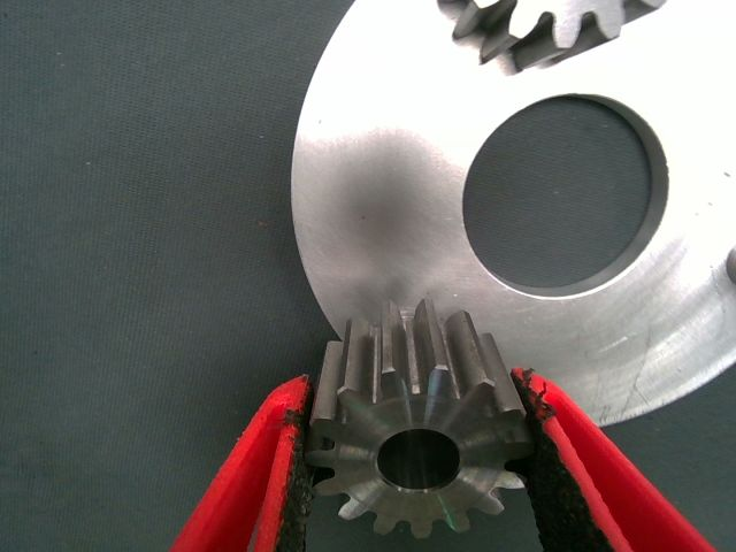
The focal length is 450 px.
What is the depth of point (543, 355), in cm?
12.2
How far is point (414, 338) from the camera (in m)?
0.09
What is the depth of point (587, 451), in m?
0.07
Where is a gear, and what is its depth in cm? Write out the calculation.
Pixel: (418, 422)
Edges: (314, 406), (527, 431)
Size in the image = √((527 − 314)² + (431 − 406)²) = 214 px
True size ≈ 3.8 cm
Depth = focal length × true size / size in the image = 450 × 3.8 / 214 = 8.0 cm
